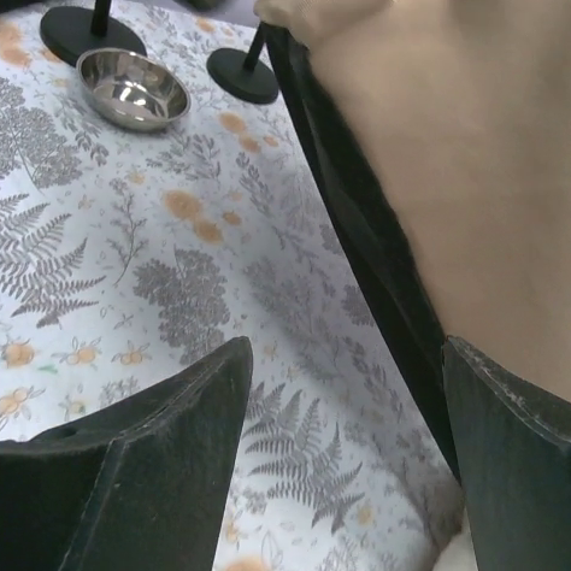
* **fingertip-to-tan fabric located at column 543, row 174 distance:** 0.125 m
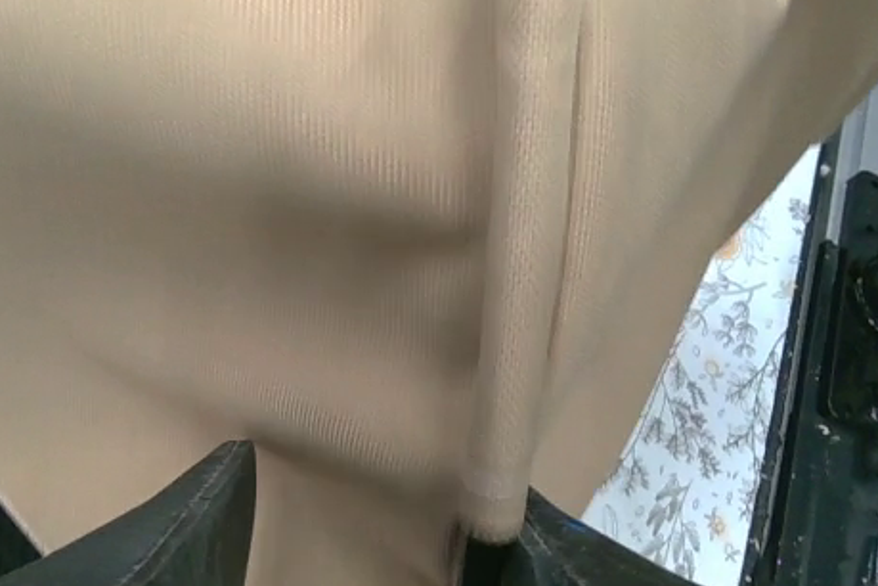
* **fingertip-to-tent located at column 245, row 194 distance:** 0.058 m
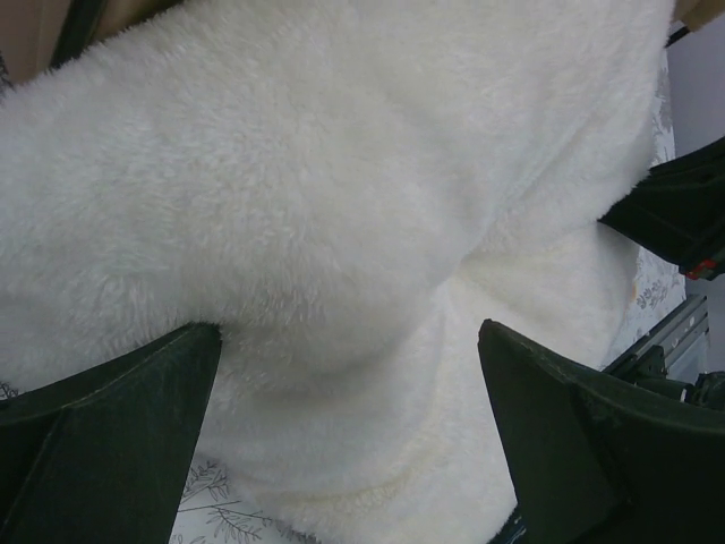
* **fingertip-to-pillow located at column 340, row 170 distance:** 0.052 m
